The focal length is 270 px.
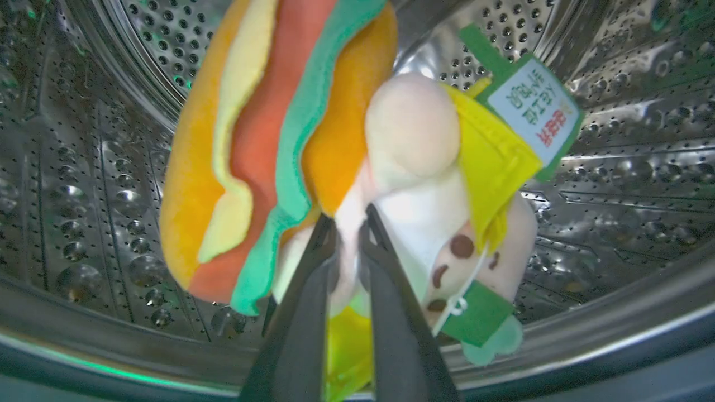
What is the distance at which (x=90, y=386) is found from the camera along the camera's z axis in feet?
0.306

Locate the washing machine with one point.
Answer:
(84, 168)

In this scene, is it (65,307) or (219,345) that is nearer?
(65,307)

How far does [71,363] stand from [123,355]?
0.054 ft

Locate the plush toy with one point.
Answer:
(268, 139)

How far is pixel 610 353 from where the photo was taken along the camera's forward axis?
10.3 centimetres

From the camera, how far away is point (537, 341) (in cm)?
12.2

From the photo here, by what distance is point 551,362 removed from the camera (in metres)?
0.111

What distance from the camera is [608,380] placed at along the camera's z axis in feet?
0.326

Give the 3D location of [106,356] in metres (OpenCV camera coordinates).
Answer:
(-0.096, 0.063, 0.102)

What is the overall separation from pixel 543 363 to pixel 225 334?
0.150 m

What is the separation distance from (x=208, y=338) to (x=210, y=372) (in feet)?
0.066

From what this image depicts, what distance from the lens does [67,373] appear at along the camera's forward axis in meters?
0.091

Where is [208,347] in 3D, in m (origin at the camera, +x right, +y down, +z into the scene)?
(-0.067, 0.071, 0.125)

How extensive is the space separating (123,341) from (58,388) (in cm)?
2.3

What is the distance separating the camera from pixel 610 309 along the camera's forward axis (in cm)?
11.6

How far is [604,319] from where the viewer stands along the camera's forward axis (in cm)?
11.4
